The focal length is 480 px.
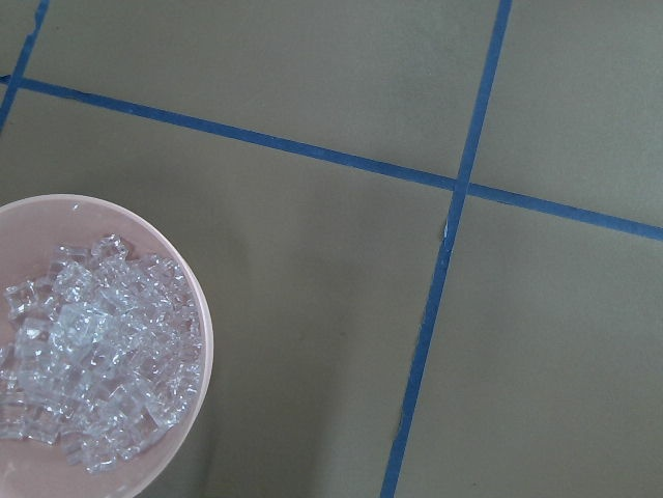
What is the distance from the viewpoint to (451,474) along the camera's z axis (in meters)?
0.360

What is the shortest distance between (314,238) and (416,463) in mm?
190

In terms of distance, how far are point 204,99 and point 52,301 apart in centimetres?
20.3

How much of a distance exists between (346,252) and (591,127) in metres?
0.226

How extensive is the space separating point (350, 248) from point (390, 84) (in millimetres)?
144

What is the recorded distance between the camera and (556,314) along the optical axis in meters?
0.373

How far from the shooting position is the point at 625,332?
368mm

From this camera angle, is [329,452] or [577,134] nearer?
[329,452]

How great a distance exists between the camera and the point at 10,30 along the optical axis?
43.5 cm

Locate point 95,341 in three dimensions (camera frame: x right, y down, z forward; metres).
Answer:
(-0.167, 0.067, 0.338)

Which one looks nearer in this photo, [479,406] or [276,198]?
[479,406]

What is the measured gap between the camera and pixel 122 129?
415 millimetres

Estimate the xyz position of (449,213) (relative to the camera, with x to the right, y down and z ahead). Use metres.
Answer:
(0.094, -0.028, 0.389)

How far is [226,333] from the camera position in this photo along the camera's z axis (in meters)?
0.384

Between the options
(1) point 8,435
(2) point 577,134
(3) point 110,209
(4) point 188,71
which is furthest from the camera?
(4) point 188,71

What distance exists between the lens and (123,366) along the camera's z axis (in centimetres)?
34.5

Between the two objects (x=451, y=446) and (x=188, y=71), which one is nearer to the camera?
(x=451, y=446)

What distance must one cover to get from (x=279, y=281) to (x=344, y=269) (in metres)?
0.054

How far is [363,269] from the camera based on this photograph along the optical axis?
15.20 inches

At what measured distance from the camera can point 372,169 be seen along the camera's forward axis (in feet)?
1.304

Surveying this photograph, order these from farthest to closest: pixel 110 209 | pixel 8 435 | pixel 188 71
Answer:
1. pixel 188 71
2. pixel 8 435
3. pixel 110 209

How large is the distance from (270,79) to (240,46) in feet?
0.137

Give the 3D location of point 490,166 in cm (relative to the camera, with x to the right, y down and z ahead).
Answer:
(12.9, -6.6, 39.2)
